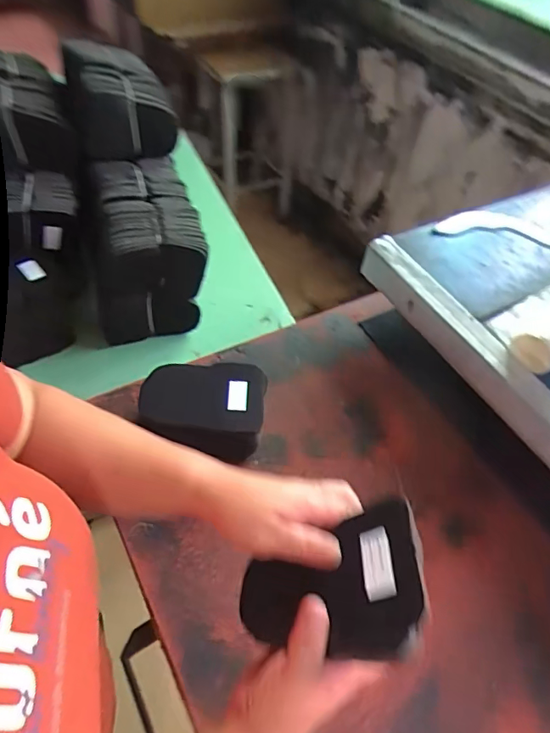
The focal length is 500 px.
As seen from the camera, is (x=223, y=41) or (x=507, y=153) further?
(x=223, y=41)

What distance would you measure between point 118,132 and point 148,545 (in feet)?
2.026

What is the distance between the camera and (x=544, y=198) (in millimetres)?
831

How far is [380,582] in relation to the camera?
0.337 metres

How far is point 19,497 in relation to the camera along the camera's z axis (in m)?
0.299

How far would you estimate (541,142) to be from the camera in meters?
1.235

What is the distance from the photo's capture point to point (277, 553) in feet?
1.233

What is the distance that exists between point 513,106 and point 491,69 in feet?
0.463

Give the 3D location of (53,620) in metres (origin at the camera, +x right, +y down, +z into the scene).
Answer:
(-0.125, 0.144, 0.281)

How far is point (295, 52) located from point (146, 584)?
191.8 centimetres

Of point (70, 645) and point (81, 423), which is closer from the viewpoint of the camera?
point (70, 645)

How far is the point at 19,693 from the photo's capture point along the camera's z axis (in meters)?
0.248

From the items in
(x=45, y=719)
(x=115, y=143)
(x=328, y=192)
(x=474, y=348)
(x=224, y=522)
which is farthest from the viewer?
(x=328, y=192)

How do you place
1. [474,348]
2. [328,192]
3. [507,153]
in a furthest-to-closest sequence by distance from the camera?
[328,192]
[507,153]
[474,348]

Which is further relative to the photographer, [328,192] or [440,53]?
[328,192]

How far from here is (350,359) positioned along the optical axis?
28.06 inches

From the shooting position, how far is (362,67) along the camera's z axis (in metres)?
1.648

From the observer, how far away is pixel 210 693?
462 millimetres

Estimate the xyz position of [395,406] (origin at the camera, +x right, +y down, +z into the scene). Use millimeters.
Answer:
(162, 55, 671)

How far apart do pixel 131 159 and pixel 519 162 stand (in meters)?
1.071

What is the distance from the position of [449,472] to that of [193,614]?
0.341 m

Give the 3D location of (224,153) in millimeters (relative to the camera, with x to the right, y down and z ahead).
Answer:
(-205, -868, 2019)

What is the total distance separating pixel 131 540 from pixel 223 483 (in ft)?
0.686
